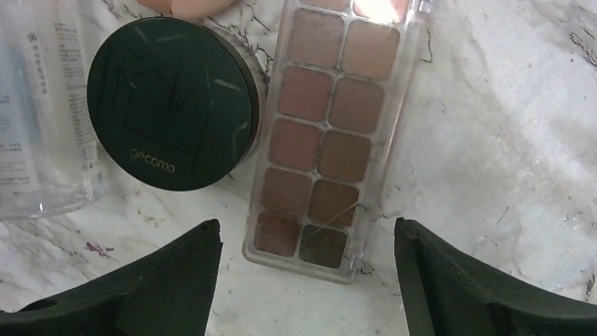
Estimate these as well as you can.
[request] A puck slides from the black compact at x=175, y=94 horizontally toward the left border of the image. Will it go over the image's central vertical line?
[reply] no
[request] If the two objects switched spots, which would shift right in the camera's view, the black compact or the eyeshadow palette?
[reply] the black compact
